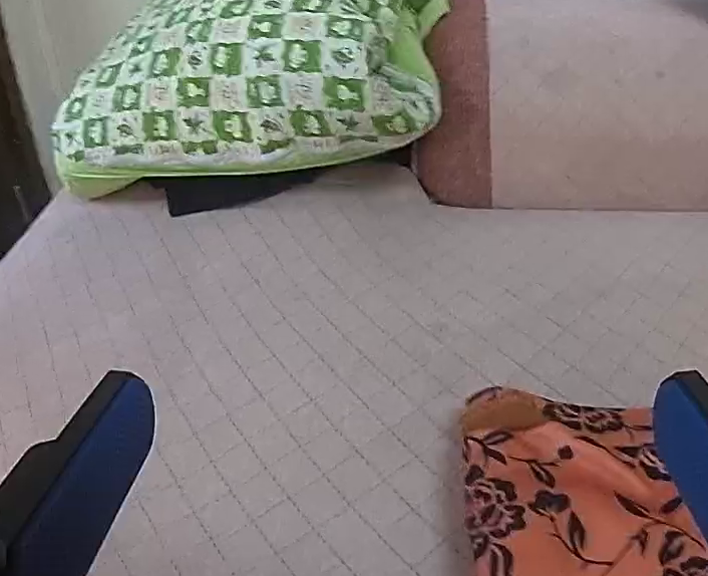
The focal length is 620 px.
which one closer to camera, point column 314, row 203 or the green checked pillow at column 242, row 75?
=> The closer one is the green checked pillow at column 242, row 75.
which one closer to camera, point column 161, row 349 or the pink bolster at column 603, row 105?
=> The closer one is point column 161, row 349.
which one closer to camera, point column 353, row 146 or point column 650, row 558?
=> The closer one is point column 650, row 558.
which one closer to camera, point column 605, row 335 or point column 190, row 11?
=> The closer one is point column 605, row 335.
how far away is point column 577, row 436 from the camera in this shot
=> 41.4 cm or so.
What is the distance between the green checked pillow at column 242, row 75 and the pink bolster at column 603, row 105, measured point to point?
=> Straight line: 44.8 cm.
